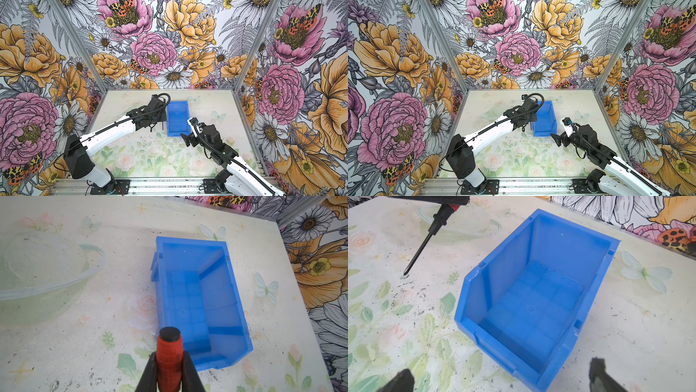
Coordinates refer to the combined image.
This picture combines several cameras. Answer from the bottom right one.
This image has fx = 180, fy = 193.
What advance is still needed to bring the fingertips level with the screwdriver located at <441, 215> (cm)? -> 13 centimeters.
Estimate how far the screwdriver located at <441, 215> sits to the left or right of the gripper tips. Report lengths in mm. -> Left 60 millimeters.
